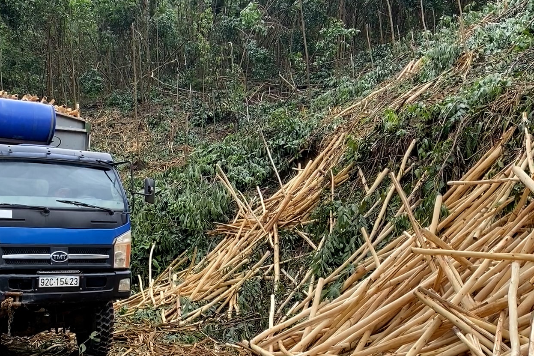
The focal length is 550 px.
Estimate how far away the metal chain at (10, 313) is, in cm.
501.6
